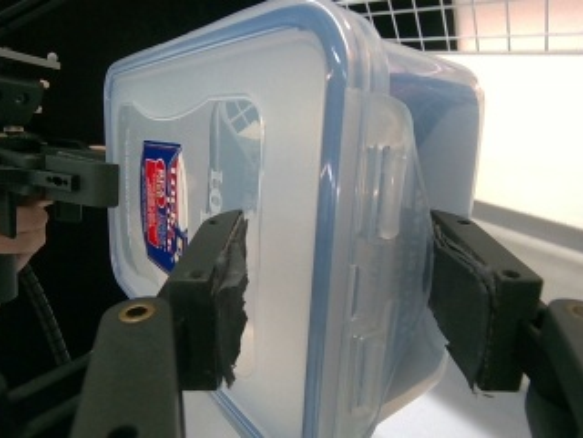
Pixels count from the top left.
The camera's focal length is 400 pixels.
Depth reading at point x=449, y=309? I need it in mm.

The camera's distance to point x=449, y=309 comes out to 86 millimeters.

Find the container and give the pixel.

x=281, y=183

